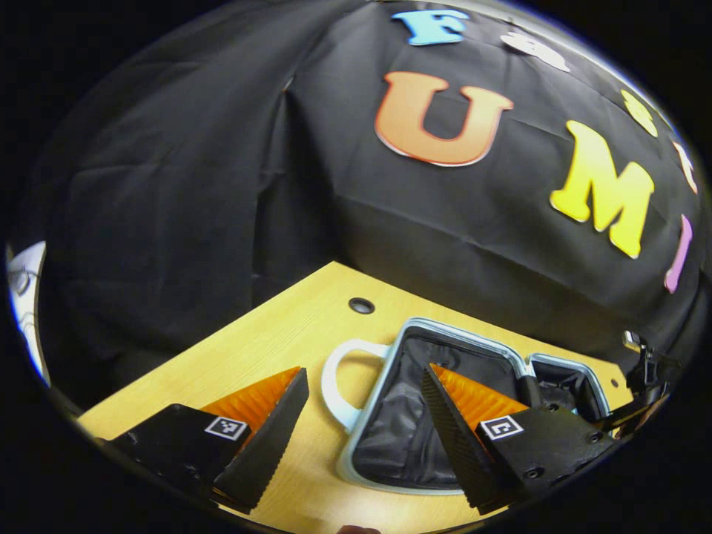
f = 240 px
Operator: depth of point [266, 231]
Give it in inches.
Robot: 22.5 inches
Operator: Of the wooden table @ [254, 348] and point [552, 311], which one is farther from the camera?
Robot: point [552, 311]
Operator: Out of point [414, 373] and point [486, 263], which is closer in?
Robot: point [414, 373]
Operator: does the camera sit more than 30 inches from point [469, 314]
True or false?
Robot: false
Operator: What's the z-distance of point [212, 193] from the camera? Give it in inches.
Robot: 17.2 inches
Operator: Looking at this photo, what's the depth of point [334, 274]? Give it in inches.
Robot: 20.0 inches
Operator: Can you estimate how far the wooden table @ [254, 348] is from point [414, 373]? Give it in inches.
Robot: 8.0 inches
